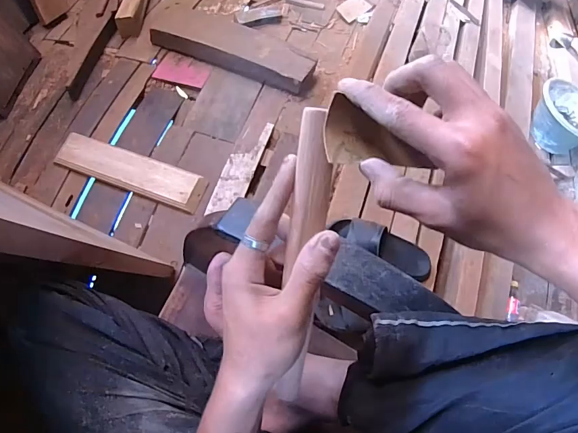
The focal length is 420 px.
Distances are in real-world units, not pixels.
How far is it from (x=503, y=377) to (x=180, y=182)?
3.067 feet

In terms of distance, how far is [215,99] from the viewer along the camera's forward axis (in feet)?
4.054

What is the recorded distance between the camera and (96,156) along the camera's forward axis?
1.069m

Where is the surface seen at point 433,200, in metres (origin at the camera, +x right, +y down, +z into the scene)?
(0.087, -0.011, 0.241)

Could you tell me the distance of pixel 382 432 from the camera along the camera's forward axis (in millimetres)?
369

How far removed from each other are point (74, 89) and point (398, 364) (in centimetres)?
124.8

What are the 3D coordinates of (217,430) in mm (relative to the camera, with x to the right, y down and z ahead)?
(-62, 162, 290)

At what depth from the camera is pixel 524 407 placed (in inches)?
10.72

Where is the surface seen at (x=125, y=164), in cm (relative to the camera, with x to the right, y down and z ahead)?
(-45.1, -15.0, 107.3)

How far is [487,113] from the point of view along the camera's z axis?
21.0 centimetres

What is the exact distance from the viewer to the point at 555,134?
49.58 inches

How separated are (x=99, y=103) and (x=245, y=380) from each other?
3.826 feet

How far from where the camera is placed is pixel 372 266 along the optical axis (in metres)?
0.407

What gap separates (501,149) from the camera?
204 millimetres

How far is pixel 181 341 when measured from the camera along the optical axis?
0.495m
